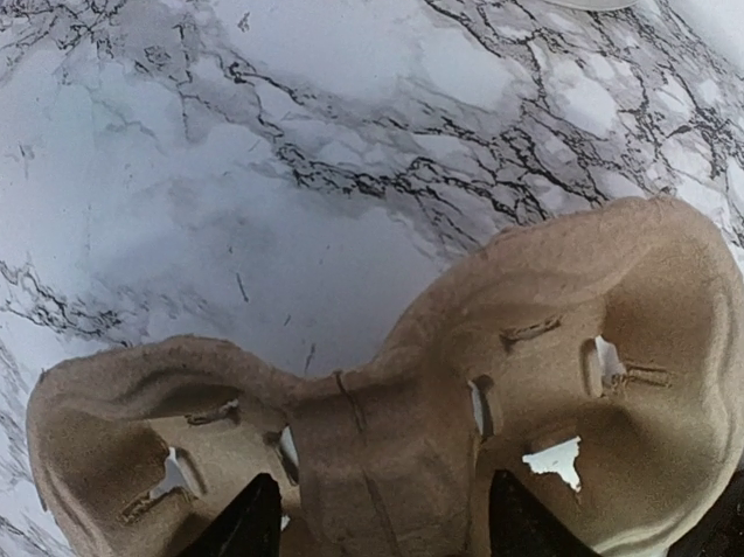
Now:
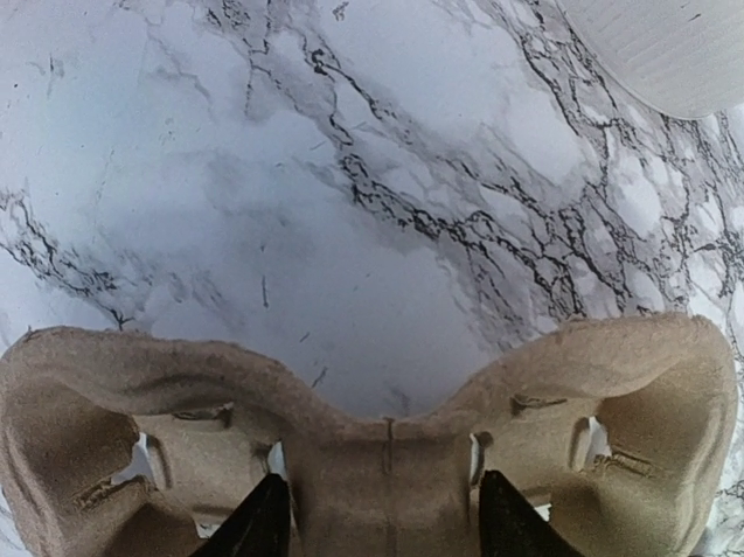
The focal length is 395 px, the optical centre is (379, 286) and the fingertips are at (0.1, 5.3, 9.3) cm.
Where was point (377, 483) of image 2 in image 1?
[354, 440]
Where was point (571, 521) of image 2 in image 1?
[606, 452]
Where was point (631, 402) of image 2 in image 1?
[632, 310]
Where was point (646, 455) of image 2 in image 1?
[660, 364]
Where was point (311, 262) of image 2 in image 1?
[275, 249]
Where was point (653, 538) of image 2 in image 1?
[694, 452]
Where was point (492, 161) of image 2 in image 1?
[418, 108]
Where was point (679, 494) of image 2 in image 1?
[704, 398]
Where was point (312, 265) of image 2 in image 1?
[276, 252]
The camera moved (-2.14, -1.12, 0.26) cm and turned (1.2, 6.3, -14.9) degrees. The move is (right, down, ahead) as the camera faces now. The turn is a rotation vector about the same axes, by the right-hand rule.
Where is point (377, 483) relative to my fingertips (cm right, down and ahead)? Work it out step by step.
In image 1: (354, 440)
Lens distortion: noticeable, but triangulation still works here
Corrected for the turn = (354, 440) rotated by (-1.2, -6.3, 14.9) degrees = (269, 435)
Parallax in x = 269 - 377 = -108 px
Pixels from centre = 269 - 379 = -110 px
Depth = (focal length · move right - pixels from centre · move ahead) / parallax = (395 · (-2.14) - (-110) · 0.26) / (-108) = (-845.3 - (-28.6)) / (-108) = -816.7 / (-108) = 7.6 cm
Right of the camera ≈ 0.0 cm
Down from the camera ≈ 4.1 cm
Offset = (right, down, depth) - fingertips = (0.0, 4.1, 7.6) - (0.1, 5.3, 9.3) = (-0.1, -1.2, -1.7) cm
Between the fingers? no
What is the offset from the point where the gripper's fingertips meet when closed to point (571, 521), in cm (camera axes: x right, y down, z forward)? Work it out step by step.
In image 1: (606, 452)
Lens distortion: too large to triangulate
Estimated depth ≈ 10.3 cm
Right of the camera ≈ 6.3 cm
Down from the camera ≈ 7.7 cm
Offset = (right, down, depth) - fingertips = (6.3, 7.7, 10.3) - (0.1, 5.3, 9.3) = (6.2, 2.4, 1.0) cm
Between the fingers? no
